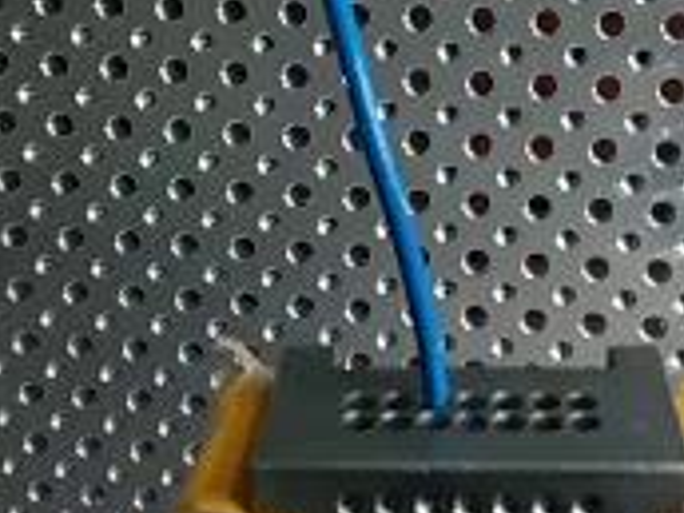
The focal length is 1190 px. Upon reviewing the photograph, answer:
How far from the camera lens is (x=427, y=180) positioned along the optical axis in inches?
15.40

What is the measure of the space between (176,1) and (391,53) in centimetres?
7.2

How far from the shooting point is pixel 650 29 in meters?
0.36

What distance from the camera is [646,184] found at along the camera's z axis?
0.38 meters

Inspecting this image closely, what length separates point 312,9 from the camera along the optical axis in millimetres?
380

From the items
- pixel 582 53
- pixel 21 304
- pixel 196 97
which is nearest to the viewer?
pixel 582 53

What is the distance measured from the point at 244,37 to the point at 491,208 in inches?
3.81

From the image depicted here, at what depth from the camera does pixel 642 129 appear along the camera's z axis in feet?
1.23

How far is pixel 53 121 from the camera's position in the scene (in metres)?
0.41

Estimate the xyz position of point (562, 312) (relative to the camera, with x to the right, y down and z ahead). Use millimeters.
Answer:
(74, 19, 397)

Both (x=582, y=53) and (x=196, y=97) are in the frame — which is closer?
(x=582, y=53)

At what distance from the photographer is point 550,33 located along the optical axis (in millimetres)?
370

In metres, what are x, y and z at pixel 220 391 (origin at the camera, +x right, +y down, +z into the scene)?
(-0.043, 0.048, 0.433)

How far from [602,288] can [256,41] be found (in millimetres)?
139

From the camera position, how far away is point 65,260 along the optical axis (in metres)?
0.43

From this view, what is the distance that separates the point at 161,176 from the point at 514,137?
0.394ft

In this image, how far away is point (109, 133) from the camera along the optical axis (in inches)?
16.10

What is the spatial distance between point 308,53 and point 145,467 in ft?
0.55

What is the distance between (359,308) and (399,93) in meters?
0.08

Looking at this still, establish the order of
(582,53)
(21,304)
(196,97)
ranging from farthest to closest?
(21,304), (196,97), (582,53)

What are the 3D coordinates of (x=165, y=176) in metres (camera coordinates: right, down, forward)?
(-0.059, -0.027, 0.409)

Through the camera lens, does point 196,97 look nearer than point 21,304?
Yes
